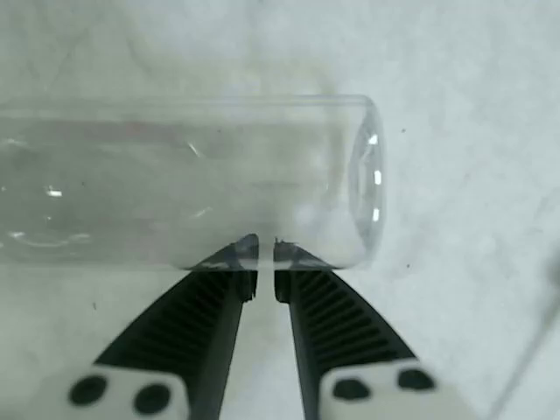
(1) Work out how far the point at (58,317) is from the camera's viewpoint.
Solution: roughly 5.3 in
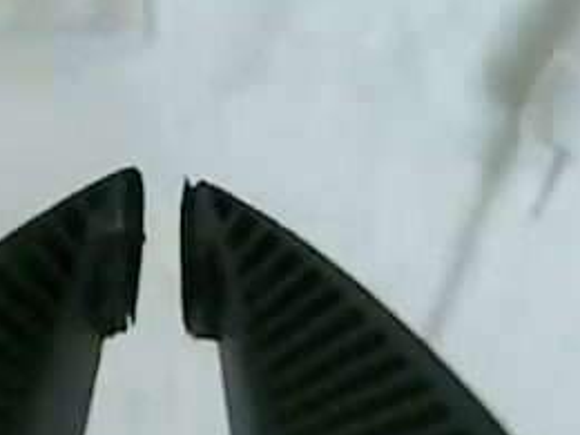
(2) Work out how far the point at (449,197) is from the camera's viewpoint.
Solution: roughly 8.4 in
